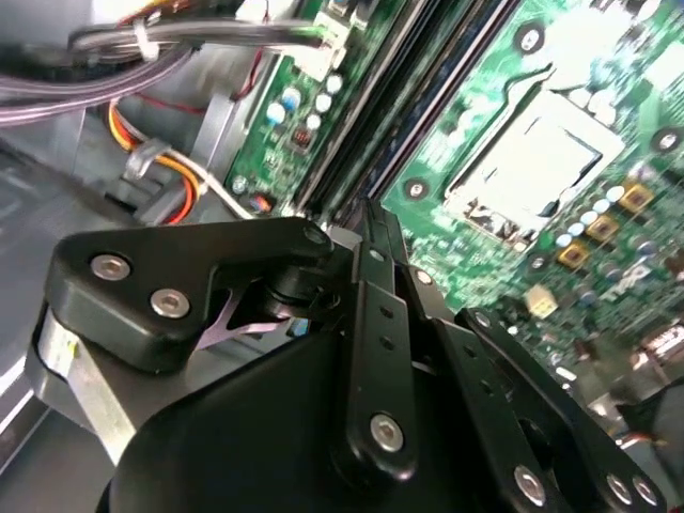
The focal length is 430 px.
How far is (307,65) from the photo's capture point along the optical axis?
0.153m

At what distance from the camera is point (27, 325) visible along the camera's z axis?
0.363 feet

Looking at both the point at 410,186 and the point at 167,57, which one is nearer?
the point at 167,57

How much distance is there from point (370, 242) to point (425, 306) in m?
0.028

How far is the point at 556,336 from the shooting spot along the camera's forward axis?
242 millimetres

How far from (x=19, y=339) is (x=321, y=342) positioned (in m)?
0.081

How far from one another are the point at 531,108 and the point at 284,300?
13.1 centimetres

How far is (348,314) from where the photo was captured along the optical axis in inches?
3.70

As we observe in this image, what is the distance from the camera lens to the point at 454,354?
9.3 centimetres

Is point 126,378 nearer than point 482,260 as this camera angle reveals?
Yes

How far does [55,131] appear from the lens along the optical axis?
155 millimetres

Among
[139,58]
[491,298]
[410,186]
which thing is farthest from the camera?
[491,298]

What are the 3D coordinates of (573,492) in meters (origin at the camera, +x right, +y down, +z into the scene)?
(0.046, 0.047, 0.083)

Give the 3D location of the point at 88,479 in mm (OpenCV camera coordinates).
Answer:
(-109, 97, 180)

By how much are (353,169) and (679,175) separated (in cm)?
14.4

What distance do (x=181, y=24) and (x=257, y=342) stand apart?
0.207m

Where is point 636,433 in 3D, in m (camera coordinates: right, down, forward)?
(0.151, 0.092, 0.213)

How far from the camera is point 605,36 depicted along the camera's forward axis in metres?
0.158

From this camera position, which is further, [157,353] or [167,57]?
[167,57]

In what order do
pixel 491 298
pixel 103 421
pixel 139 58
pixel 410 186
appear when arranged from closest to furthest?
pixel 103 421 < pixel 139 58 < pixel 410 186 < pixel 491 298

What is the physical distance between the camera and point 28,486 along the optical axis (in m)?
0.169

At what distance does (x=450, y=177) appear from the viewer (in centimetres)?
19.6

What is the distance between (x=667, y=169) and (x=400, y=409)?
18.6 centimetres
